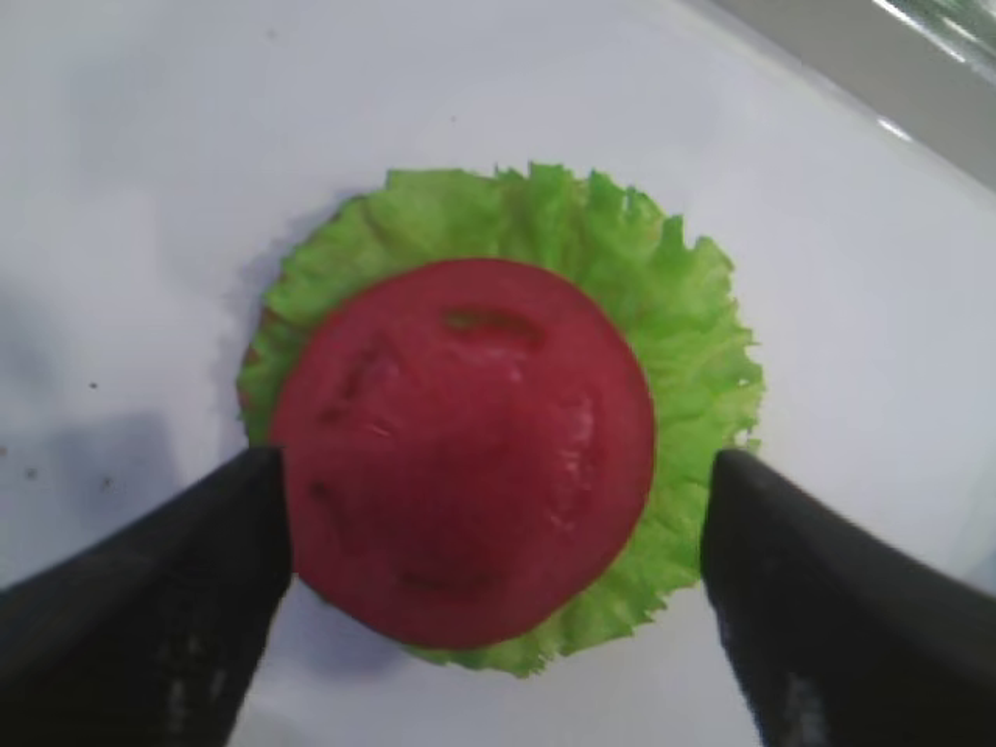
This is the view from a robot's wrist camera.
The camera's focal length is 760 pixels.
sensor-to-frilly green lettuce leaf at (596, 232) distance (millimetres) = 166
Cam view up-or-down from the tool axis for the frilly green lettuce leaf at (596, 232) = up
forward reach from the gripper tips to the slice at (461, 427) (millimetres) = 29
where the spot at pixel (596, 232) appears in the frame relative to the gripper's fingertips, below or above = above
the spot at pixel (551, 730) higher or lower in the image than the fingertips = lower
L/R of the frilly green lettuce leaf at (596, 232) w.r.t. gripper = right
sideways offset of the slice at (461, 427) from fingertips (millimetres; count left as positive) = 7
